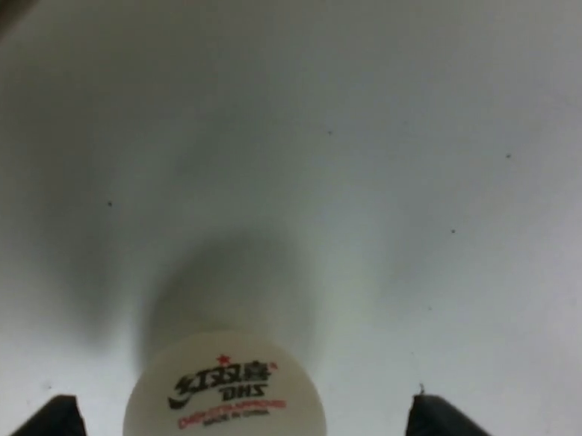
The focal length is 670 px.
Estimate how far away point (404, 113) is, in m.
0.135
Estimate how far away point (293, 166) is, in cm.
13.5
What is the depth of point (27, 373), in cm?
14.0
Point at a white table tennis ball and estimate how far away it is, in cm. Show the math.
Location: (225, 422)
Opposite edges: (124, 433), (326, 433)
Size in the image = 326 - 124 = 202 px
Physical size ≈ 3.6 cm
Depth = focal length × physical size / size in the image = 670 × 3.6 / 202 = 11.9 cm
